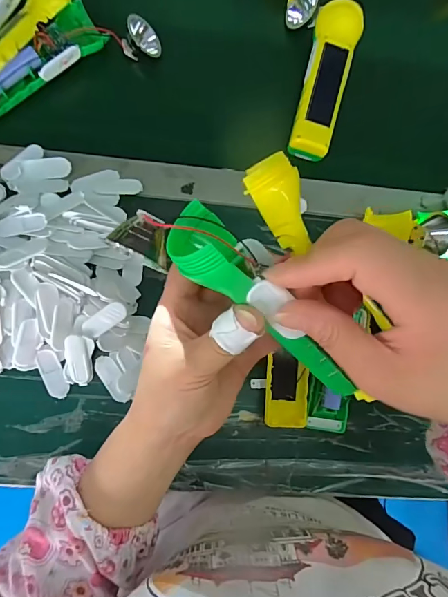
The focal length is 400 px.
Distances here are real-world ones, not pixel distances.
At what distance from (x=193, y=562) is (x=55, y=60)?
1.586 feet

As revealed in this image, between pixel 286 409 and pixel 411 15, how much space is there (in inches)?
22.53

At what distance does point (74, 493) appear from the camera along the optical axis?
0.264 m

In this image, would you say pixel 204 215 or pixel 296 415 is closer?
pixel 204 215

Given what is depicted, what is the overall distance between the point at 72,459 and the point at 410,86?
0.634m

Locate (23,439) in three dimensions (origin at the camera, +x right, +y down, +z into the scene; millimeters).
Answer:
(-194, 136, 366)

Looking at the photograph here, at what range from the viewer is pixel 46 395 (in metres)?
0.370

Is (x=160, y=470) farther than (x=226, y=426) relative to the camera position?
No

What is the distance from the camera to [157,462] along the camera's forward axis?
0.251 metres

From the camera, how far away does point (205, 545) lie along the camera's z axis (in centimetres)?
26.3

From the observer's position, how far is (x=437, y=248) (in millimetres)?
406

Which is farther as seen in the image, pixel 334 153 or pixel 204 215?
pixel 334 153

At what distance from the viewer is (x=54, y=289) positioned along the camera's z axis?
0.366 meters

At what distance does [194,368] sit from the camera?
0.223m

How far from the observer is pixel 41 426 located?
0.367m

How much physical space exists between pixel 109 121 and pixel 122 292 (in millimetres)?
240

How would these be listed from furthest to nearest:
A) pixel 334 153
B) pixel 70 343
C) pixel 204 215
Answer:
pixel 334 153, pixel 70 343, pixel 204 215

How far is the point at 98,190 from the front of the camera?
40.8cm

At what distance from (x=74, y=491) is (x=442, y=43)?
722 mm

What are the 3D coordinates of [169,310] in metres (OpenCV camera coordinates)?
(-0.036, 0.008, 0.252)

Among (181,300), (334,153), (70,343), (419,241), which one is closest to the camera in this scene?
(181,300)

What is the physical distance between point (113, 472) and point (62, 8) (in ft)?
1.540

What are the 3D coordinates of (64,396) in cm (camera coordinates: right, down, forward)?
(-15.6, 9.7, 37.5)
